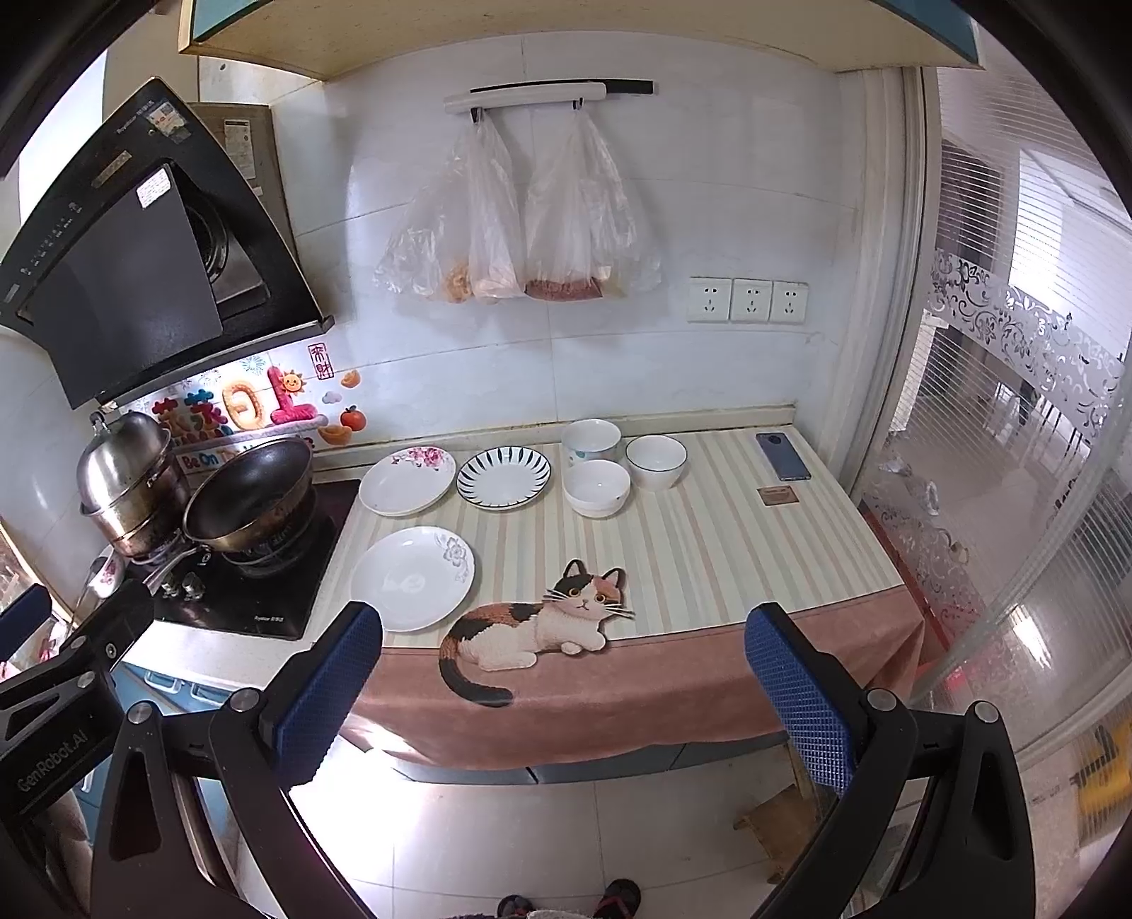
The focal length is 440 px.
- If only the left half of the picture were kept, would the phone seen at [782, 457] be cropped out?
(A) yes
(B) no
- A
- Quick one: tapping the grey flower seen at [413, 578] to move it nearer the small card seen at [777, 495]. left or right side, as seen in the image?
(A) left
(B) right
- A
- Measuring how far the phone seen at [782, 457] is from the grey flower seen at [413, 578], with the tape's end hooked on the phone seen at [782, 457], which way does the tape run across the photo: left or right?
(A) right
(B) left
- B
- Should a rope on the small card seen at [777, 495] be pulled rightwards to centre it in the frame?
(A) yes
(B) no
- B
